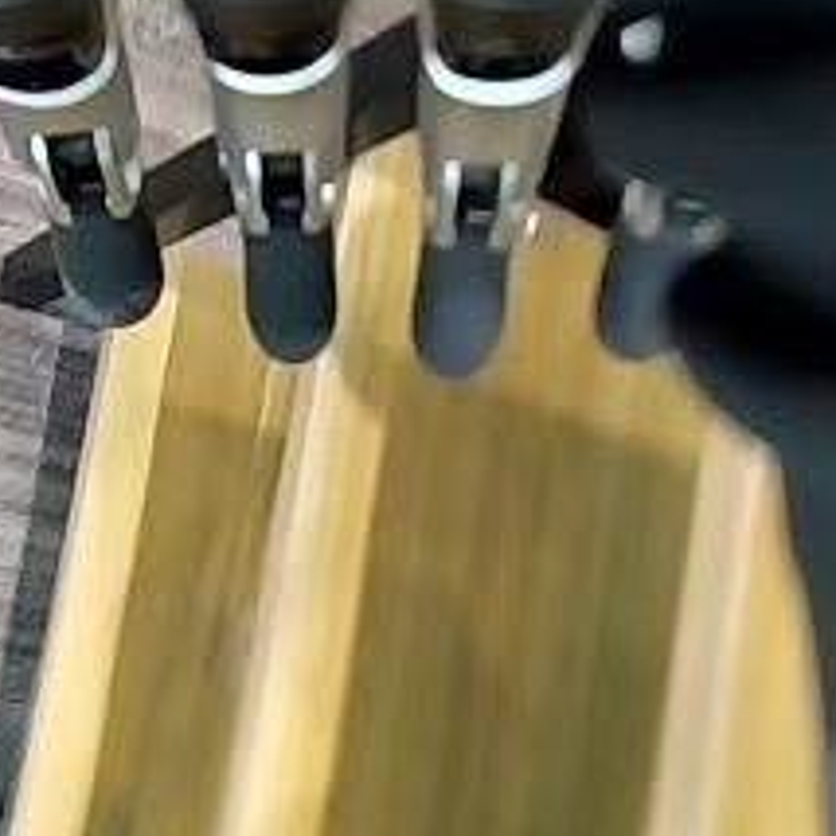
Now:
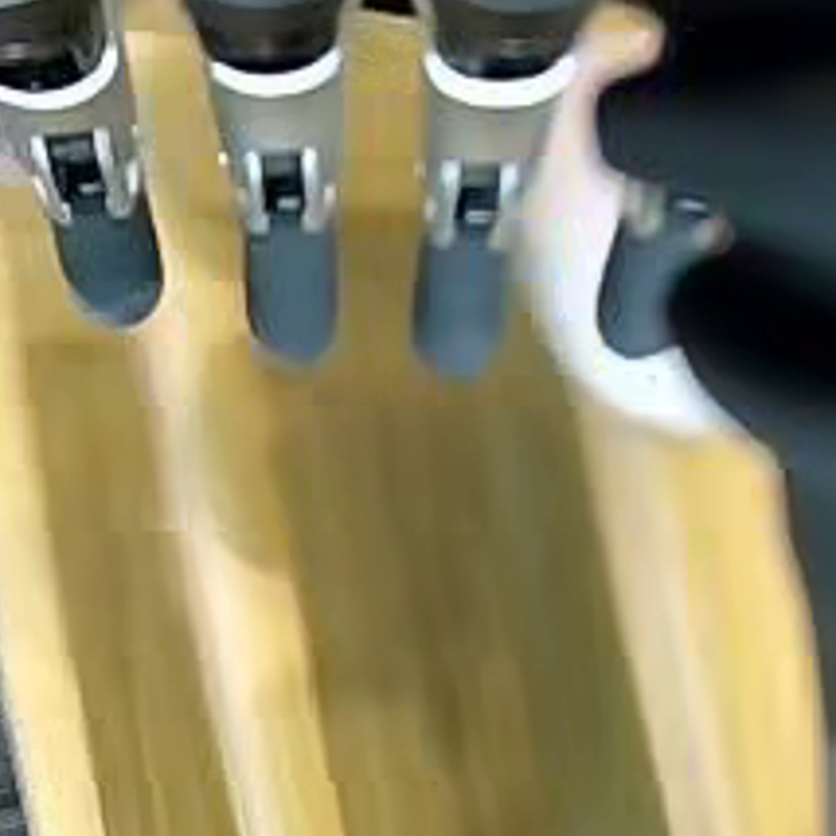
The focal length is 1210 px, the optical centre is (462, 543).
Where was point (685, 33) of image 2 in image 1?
on the gripper
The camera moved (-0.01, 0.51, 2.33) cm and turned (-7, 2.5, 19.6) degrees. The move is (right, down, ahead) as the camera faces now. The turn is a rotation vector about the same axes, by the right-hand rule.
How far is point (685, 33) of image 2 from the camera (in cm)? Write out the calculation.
Match in image 1: it moves with the camera, so can't triangulate
Estimated depth: about 6.4 cm
